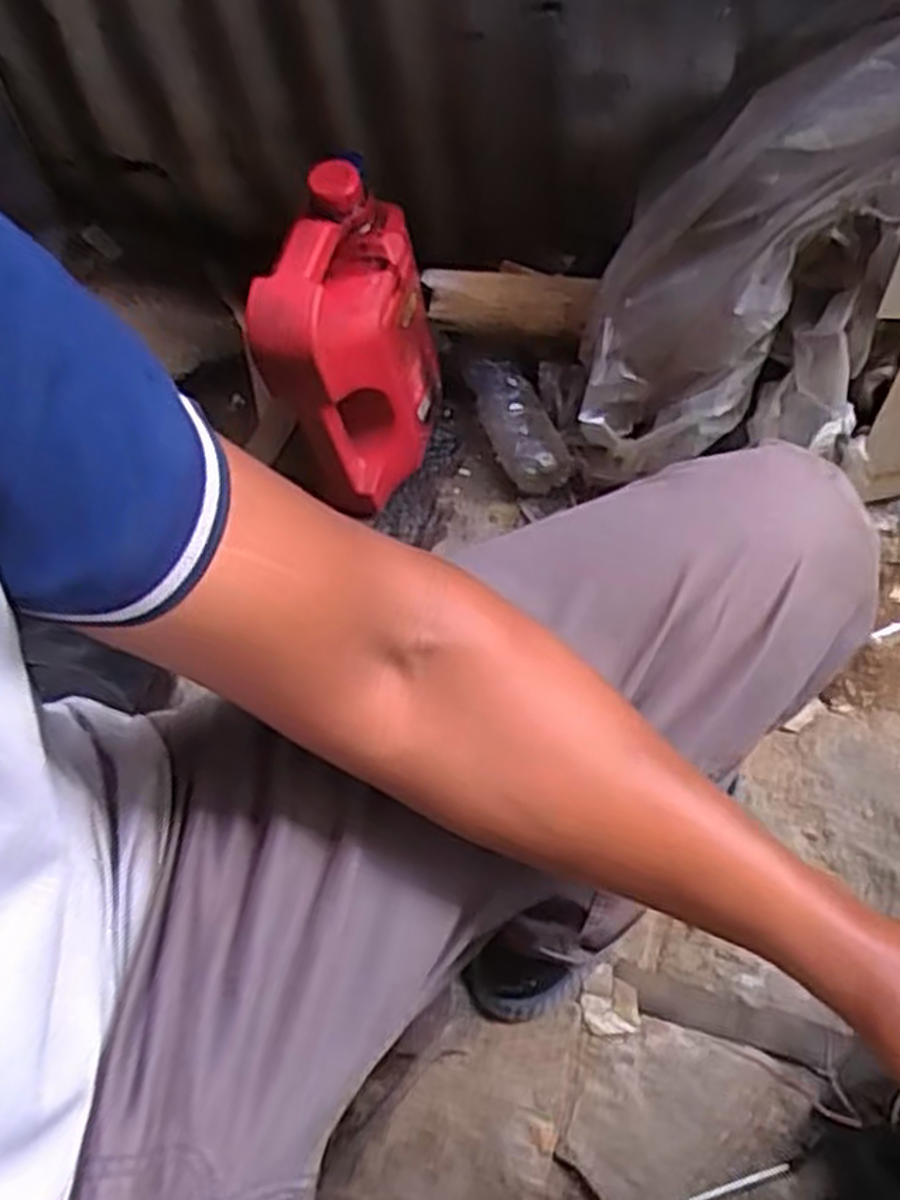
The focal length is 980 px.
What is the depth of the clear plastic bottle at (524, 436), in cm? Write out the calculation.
Edge pixels: (474, 355), (549, 495)
Physical size: about 17.1 cm
Apparent size = sqrt((549 - 474)^2 + (495 - 355)^2) = 159 px
Depth = focal length * physical size / apparent size = 980 * 17.1 / 159 = 105.4 cm
